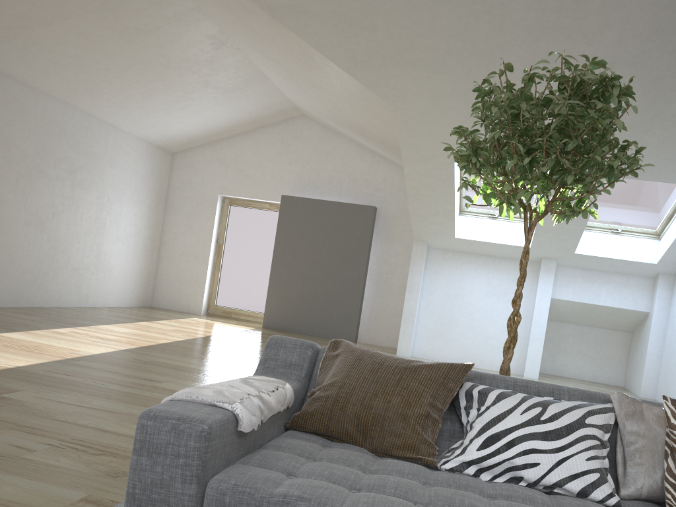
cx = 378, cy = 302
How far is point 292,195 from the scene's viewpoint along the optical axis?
10.1 meters

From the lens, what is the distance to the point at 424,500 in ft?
5.06

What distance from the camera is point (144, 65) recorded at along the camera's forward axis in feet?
24.1

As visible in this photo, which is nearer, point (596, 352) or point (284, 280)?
point (596, 352)

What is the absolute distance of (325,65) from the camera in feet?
19.0

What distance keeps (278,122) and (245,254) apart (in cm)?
236

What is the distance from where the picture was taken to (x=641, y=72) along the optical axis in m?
4.89

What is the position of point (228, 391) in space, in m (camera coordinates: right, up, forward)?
(-0.42, -0.25, 1.65)

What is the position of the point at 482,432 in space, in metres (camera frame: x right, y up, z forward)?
(0.33, -0.41, 1.83)

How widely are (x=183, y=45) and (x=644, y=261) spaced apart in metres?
6.48

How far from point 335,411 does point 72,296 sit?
25.9 ft

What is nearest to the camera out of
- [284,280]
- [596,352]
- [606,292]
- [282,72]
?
[282,72]

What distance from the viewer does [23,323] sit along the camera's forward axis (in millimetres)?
6277

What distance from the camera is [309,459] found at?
5.77 ft

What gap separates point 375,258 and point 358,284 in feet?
1.90

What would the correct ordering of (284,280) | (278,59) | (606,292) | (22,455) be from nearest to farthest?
(22,455)
(278,59)
(606,292)
(284,280)

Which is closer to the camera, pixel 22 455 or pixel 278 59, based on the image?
pixel 22 455

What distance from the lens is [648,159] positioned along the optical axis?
5875 mm

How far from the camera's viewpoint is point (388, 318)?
972 cm

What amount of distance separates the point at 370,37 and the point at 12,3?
3590 mm

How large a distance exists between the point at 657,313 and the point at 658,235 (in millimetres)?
1071

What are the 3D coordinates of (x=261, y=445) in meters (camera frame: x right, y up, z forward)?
(-0.37, -0.45, 1.82)

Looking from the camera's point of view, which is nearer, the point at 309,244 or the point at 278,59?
the point at 278,59
